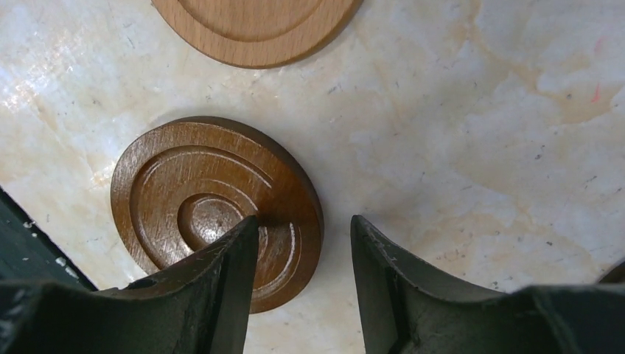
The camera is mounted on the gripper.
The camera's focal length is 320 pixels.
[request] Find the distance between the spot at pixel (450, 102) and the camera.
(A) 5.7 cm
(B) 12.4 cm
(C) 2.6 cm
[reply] B
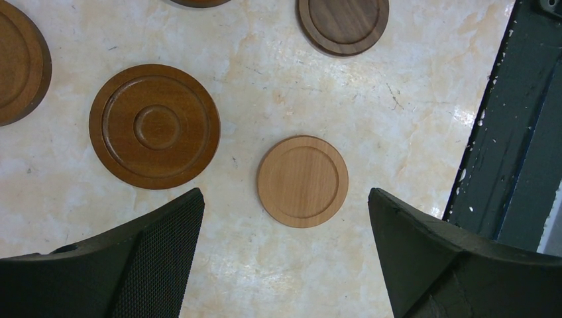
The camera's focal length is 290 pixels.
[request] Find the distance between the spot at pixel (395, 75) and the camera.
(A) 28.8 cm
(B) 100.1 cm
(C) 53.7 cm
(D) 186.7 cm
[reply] A
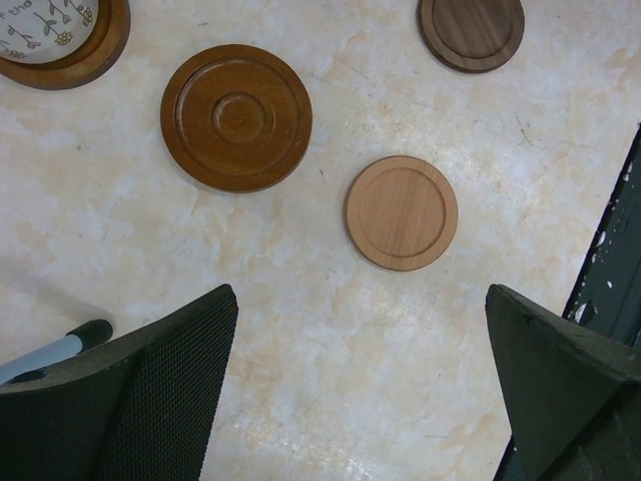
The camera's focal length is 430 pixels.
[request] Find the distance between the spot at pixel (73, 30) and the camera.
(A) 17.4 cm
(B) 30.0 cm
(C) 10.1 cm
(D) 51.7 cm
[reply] B
